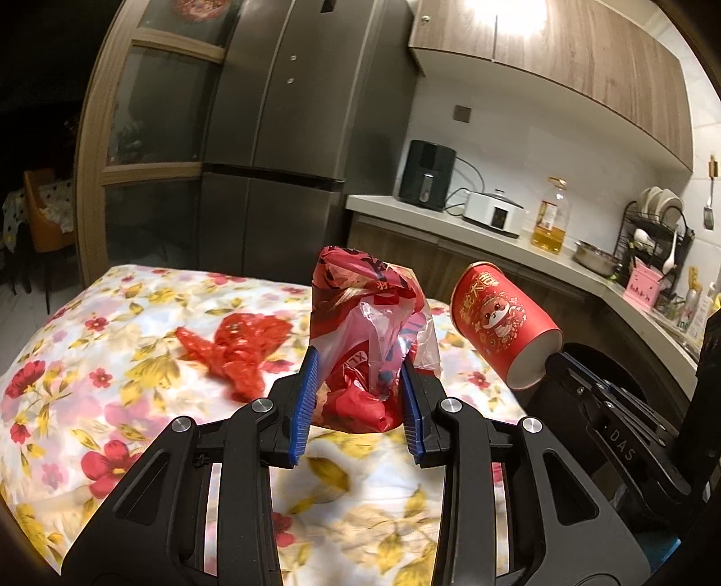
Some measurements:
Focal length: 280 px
Tell me the distance from the camera to pixel 395,389.
The depth is 104 mm.
What's the distance to pixel 245,84 from the camera position?
Maybe 809 mm.
How far off is pixel 456,392 from whoever took this picture?
Roughly 343 mm from the viewpoint.
Which is nearer to the camera, would you say: pixel 513,104 or pixel 334,457?
It's pixel 334,457.
What's the z-distance of pixel 337,280 from the camera?
Roughly 123 mm from the viewpoint.
camera to pixel 459,141 distance pls
Maybe 1197 mm.
Say how far pixel 459,141 is from pixel 245,84.
Looks like 1048 mm.
